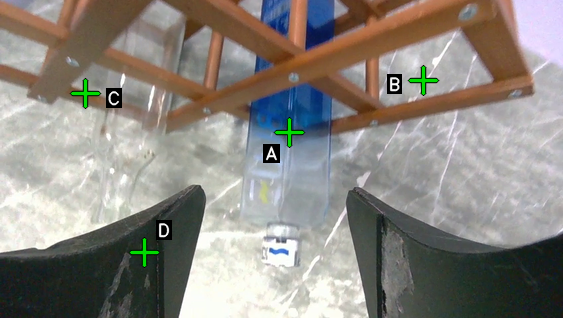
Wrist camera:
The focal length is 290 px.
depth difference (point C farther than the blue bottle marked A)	1.8 in.
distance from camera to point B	14.7 in.
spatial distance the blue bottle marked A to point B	9.2 in.
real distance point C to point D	10.5 in.
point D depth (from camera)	3.5 in.
